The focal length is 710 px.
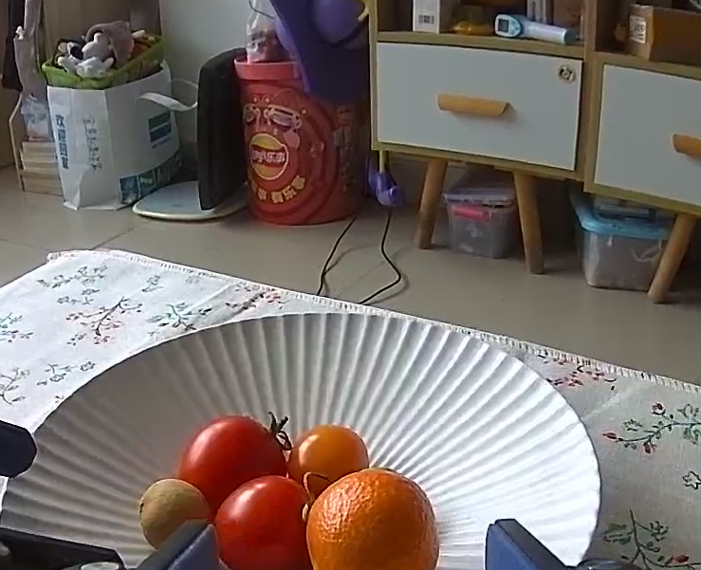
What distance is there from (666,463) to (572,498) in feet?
0.329

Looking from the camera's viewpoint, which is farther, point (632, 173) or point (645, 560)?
point (632, 173)

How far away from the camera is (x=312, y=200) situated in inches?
56.16

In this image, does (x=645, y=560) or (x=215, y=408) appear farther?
(x=215, y=408)

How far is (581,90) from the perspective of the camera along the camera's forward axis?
1024 mm

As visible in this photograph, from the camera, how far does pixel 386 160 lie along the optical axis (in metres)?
1.340

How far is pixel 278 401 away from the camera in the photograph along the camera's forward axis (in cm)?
30.2

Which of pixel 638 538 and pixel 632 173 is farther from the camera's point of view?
pixel 632 173

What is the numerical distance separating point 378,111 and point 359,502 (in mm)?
1090

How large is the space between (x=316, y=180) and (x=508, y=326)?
1.774 ft

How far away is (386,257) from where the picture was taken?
1.283m

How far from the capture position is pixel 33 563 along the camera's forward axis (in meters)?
0.152

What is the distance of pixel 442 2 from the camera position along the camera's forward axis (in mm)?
1121

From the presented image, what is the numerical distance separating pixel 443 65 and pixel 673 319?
55.9cm

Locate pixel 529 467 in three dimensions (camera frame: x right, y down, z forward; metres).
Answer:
(0.063, 0.063, 0.238)

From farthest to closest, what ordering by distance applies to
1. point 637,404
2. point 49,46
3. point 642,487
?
point 49,46 → point 637,404 → point 642,487

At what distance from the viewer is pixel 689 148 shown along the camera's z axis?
0.967m

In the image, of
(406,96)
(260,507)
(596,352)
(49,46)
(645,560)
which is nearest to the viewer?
(260,507)

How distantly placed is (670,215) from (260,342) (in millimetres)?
974

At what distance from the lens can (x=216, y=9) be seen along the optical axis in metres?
1.606

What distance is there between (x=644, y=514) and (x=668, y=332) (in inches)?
34.02

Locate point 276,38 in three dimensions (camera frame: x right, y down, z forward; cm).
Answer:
(-15.0, -50.9, 138.6)

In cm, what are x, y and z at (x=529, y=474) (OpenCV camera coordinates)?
(6.3, 6.5, 23.5)
